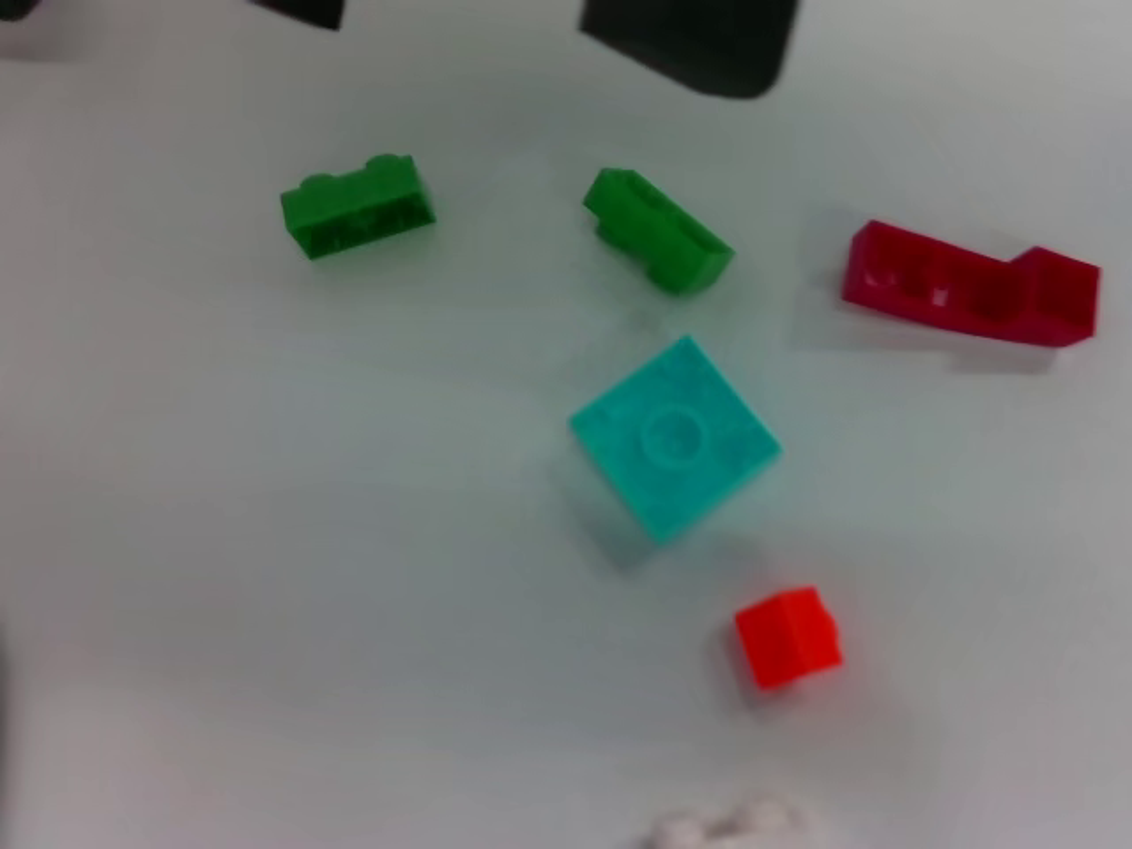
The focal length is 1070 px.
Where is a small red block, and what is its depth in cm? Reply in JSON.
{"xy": [787, 632], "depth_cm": 20.5}
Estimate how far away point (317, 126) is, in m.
0.268
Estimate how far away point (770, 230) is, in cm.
24.6
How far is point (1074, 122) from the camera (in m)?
0.244
